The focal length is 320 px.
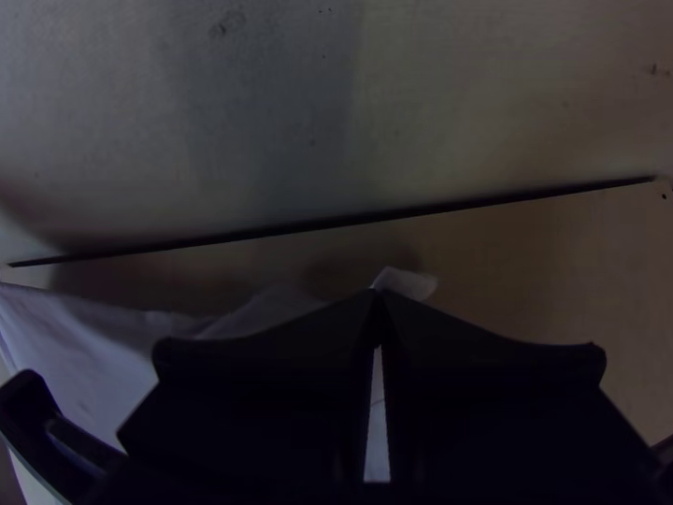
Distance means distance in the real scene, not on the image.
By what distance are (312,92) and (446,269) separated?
0.539 ft

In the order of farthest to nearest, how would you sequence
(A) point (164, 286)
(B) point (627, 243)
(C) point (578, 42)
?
(A) point (164, 286)
(B) point (627, 243)
(C) point (578, 42)

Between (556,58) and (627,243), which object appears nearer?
(556,58)

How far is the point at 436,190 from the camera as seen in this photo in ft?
0.812

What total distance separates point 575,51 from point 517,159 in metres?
0.104

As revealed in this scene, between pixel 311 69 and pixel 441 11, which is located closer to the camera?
pixel 441 11

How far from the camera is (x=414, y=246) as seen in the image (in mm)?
252

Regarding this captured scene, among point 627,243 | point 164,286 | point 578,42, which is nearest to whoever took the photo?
point 578,42

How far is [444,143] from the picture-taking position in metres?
0.195

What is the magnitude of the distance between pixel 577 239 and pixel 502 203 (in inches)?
3.12

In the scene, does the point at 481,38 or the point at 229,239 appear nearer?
the point at 481,38

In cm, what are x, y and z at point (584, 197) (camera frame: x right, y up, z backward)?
(22.6, 4.4, -22.7)

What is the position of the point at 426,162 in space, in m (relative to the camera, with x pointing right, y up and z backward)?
(0.063, 0.064, -0.215)

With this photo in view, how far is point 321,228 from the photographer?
0.933ft

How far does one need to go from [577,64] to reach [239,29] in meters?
0.182

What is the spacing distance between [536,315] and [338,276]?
0.531 ft

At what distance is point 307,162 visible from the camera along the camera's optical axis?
213mm

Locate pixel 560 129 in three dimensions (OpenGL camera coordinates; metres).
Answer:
(0.156, 0.083, -0.173)

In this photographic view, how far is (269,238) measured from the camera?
0.284 metres

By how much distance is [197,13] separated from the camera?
0.103 m

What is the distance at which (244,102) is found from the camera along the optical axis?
159mm

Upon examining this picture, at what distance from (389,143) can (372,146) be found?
1.1 centimetres

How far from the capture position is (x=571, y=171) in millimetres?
219
